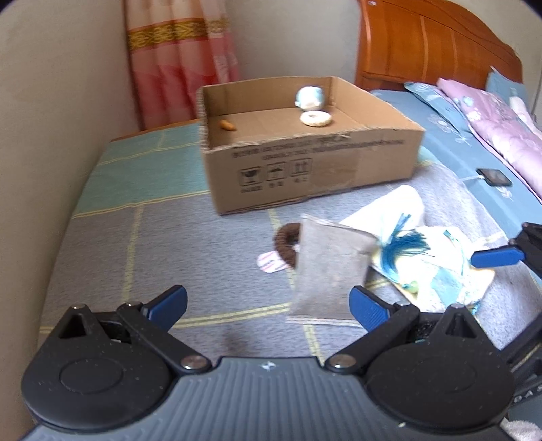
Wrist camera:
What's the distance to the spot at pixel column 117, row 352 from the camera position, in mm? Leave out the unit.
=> 56
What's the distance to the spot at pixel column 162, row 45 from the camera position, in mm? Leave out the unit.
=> 531
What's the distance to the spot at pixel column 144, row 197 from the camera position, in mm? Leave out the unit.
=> 285
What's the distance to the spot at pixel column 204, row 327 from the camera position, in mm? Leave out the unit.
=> 180
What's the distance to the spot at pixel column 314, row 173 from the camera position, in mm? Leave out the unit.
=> 251
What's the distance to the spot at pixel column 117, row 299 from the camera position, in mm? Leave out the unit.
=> 193
